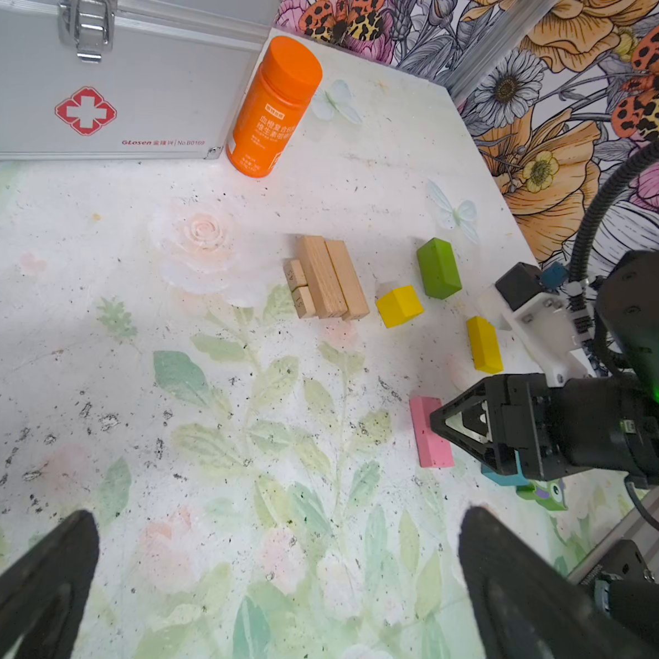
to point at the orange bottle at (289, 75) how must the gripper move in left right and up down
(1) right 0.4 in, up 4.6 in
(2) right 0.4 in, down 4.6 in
1
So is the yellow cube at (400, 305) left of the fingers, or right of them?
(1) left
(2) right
2
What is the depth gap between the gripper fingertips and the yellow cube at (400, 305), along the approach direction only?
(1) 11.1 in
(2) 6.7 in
1
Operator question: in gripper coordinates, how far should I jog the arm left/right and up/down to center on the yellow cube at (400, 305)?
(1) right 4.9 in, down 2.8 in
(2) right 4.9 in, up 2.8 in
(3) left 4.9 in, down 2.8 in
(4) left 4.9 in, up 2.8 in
1
